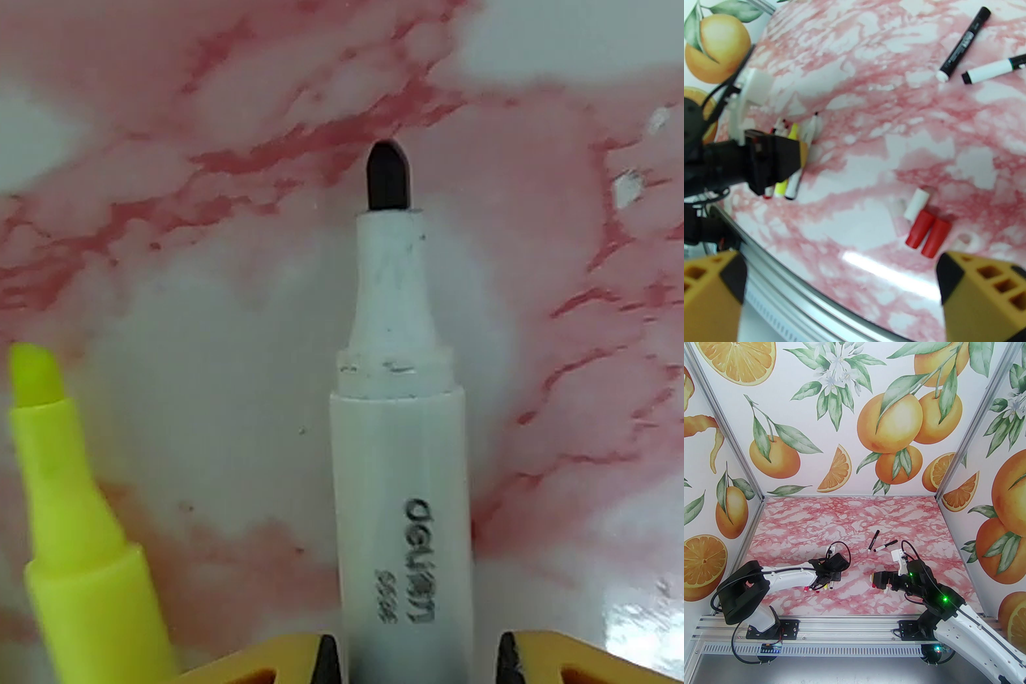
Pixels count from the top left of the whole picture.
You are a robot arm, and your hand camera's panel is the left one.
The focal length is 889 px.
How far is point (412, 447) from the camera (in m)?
0.09
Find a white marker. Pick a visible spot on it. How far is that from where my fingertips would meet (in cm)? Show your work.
Where the fingertips would meet: at (369, 637), depth ≈ 9.2 cm
White marker: at (403, 474), depth ≈ 8.8 cm
Ahead = object depth − fingertip depth = 8.8 − 9.2 = -0.4 cm
Right of the fingertips ≈ 0.4 cm
Down from the fingertips ≈ -2.1 cm
Straight-line distance = √(ahead² + right² + down²) = √((-0.4)² + 0.4² + (-2.1)²) = 2.2 cm
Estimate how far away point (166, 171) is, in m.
0.10
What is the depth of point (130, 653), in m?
0.09
